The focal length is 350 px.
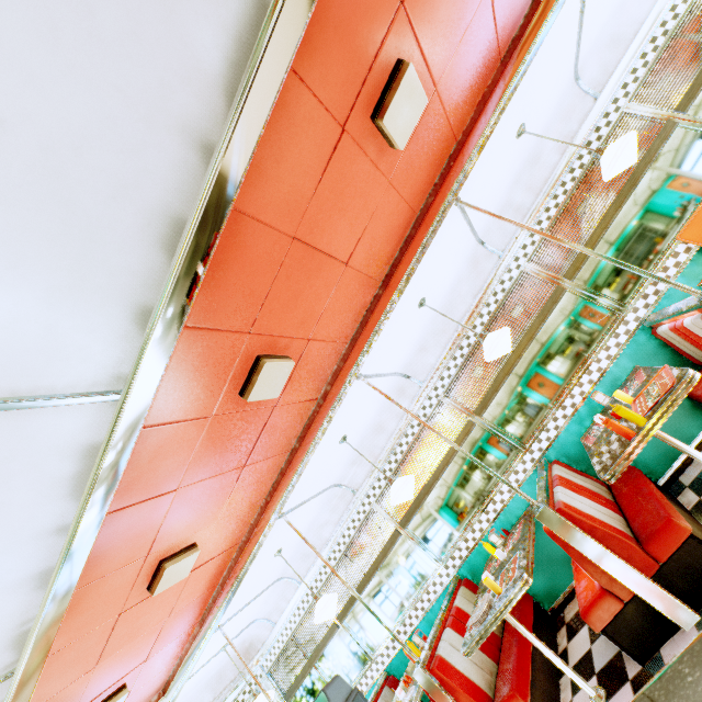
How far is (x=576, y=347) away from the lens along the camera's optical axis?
4.21 meters

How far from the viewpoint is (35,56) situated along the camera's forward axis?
3.04ft

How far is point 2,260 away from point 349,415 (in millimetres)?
3486

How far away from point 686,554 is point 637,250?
3.09 metres

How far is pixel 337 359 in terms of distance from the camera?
3.48 m

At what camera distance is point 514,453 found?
14.8ft

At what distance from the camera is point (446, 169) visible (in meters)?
3.04

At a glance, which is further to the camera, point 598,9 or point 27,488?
point 598,9

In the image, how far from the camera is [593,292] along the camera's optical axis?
4121mm

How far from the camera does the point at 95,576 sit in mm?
2404

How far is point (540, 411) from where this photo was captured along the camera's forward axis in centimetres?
438

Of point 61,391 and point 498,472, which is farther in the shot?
point 498,472

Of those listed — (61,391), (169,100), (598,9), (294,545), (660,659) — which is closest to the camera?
(169,100)

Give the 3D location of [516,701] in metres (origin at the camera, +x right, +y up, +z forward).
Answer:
(1.39, -2.96, 2.96)

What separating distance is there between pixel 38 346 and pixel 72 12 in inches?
40.8

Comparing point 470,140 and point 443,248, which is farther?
point 443,248

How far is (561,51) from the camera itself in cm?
337

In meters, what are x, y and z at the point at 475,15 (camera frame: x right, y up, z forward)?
(0.83, 2.24, 2.35)

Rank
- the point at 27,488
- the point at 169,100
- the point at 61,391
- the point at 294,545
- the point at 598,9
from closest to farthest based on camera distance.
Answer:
the point at 169,100, the point at 61,391, the point at 27,488, the point at 598,9, the point at 294,545

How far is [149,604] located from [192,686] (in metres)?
3.46

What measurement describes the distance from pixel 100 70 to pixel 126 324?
88 cm

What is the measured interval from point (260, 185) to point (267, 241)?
0.31 m

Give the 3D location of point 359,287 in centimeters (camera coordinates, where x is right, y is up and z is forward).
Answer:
(7, 55, 305)
